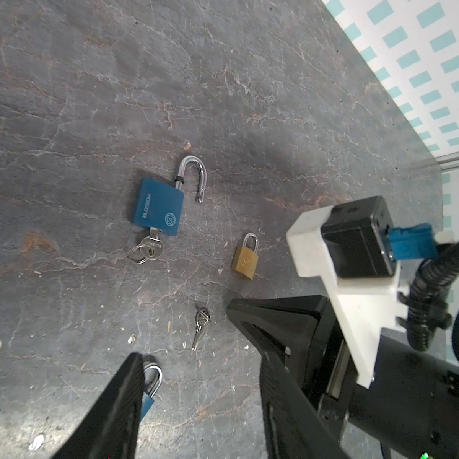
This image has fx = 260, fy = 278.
Seen from the wrist camera, the small brass padlock at column 244, row 262 is offset from the fingertips by five centimetres right.
Counting only the direction the gripper points, the small brass padlock at column 244, row 262 is ahead of the jaw tips by fourteen centimetres.
Measured from the camera, the small silver key at column 204, row 314 is twenty-three centimetres away.
